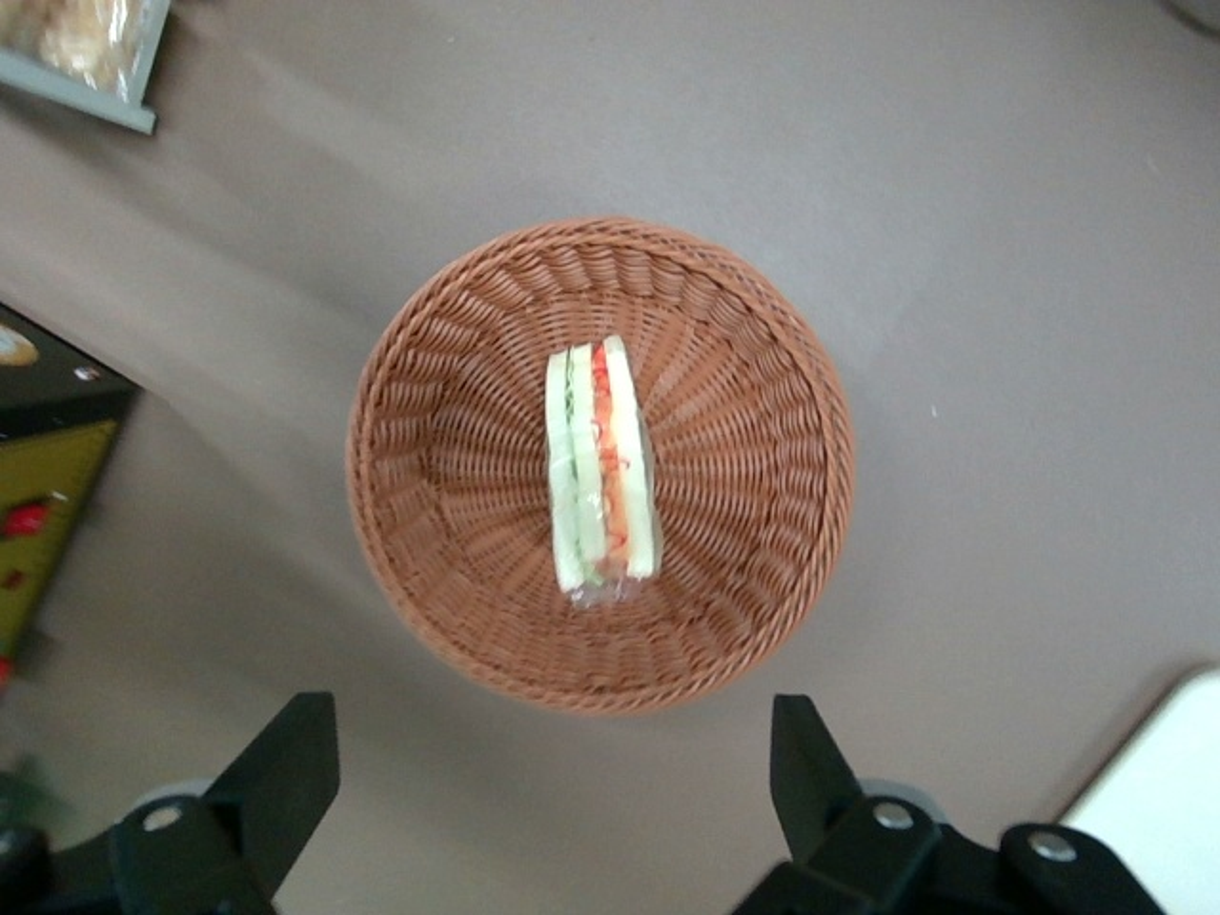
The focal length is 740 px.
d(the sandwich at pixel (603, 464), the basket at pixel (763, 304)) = 123mm
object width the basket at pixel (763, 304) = 290mm
